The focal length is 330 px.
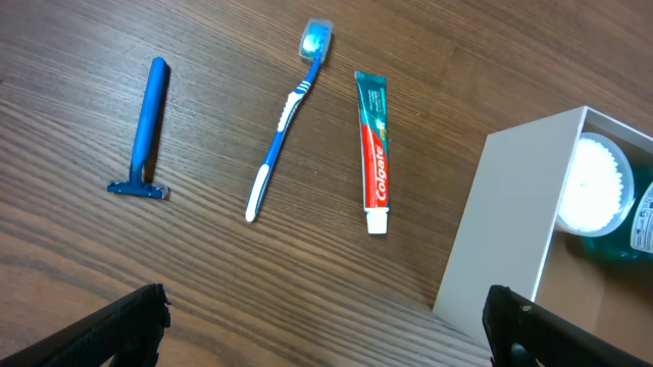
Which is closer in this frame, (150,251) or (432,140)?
(150,251)

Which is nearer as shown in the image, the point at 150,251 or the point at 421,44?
the point at 150,251

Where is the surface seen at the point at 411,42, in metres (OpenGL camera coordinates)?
(0.082, 0.137, -0.319)

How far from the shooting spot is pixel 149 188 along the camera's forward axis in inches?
10.24

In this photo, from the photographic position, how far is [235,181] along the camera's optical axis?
281 millimetres

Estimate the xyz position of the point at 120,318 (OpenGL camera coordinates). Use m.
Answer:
(-0.047, -0.031, -0.075)

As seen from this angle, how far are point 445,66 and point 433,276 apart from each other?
0.203 m

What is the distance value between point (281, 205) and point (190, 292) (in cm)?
10.2

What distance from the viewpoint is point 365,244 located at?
0.299m

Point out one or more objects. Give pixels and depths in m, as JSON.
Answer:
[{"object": "blue razor", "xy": [148, 127], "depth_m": 0.258}]

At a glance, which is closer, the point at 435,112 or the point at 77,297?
the point at 77,297

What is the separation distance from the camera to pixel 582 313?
337 mm

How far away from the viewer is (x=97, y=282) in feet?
0.844

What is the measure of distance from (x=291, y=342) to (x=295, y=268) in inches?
2.46

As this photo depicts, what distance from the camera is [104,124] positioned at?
26.4 centimetres

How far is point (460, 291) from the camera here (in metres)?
0.286

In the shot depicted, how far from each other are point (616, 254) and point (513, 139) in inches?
4.99

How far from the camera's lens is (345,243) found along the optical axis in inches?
11.65
